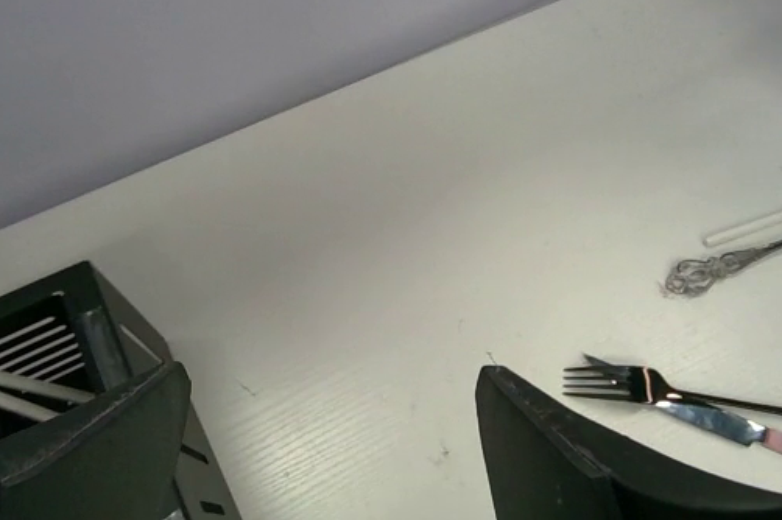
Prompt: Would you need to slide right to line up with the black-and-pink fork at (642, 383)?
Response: yep

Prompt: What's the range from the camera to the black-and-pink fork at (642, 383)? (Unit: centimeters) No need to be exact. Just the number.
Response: 38

